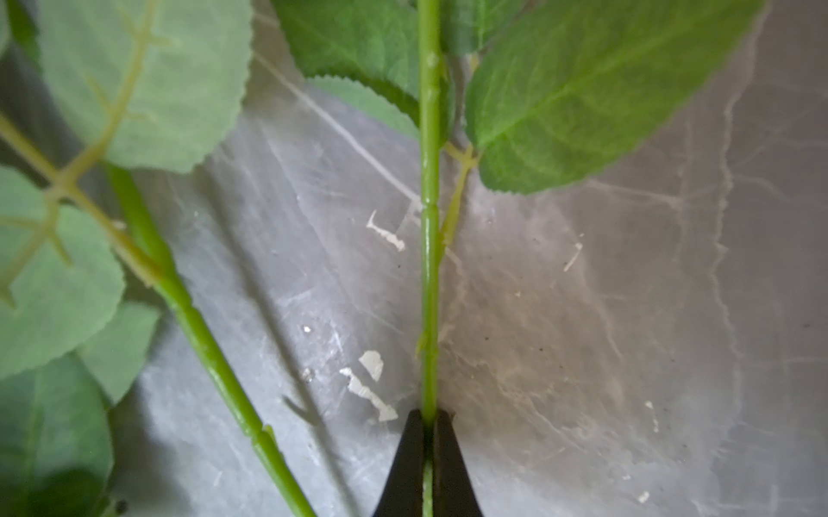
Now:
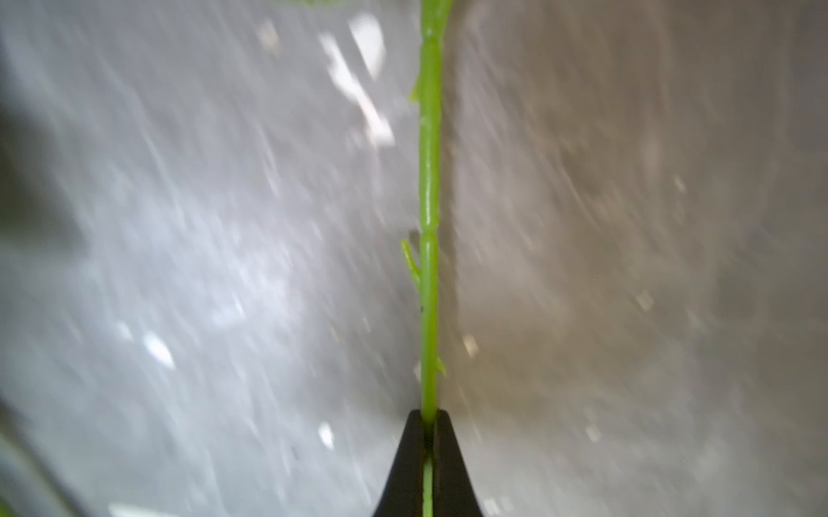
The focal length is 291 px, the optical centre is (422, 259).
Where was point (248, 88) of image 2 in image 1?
[292, 405]
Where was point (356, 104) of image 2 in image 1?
[367, 398]
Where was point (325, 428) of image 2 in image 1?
out of view
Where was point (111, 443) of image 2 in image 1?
out of view
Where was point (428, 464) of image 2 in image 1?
on the gripper
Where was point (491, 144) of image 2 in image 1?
[476, 408]
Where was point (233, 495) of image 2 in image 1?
out of view
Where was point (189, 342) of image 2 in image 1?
out of view
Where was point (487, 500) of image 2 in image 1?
out of view
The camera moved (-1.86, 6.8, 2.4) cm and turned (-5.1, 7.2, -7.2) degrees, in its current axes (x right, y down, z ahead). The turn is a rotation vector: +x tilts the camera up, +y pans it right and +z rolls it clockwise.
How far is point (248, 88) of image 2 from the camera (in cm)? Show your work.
Match in image 1: (292, 405)
Lens distortion: small, but non-square pixels can throw off triangulation
Depth: about 6.9 cm
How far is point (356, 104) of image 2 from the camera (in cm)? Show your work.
Match in image 1: (367, 398)
Lens distortion: small, but non-square pixels can throw off triangulation
Depth: about 7.2 cm
